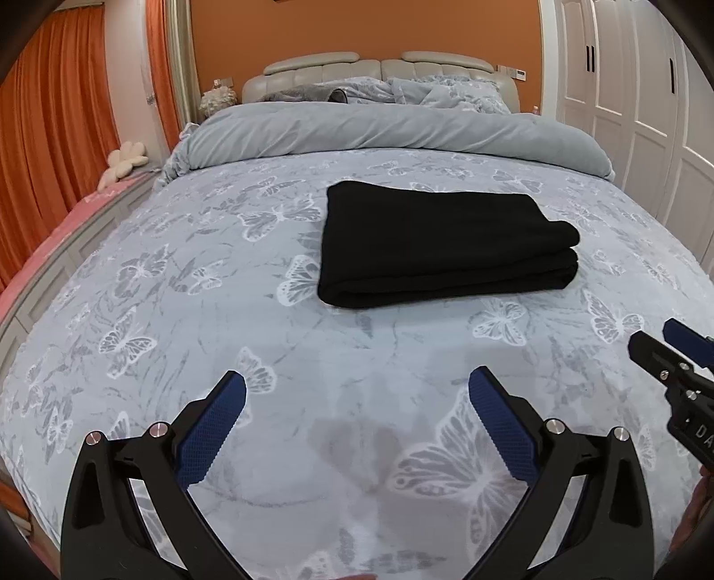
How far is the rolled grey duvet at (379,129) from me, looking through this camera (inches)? It's 29.9 in away.
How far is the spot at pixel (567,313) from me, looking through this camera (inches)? It's 9.5 in away.
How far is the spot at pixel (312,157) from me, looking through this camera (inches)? It's 29.9 in away.
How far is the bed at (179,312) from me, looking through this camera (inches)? It's 11.3 in away.
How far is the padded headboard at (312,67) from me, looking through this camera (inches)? It's 51.7 in away.
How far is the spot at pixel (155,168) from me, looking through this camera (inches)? It's 56.1 in away.
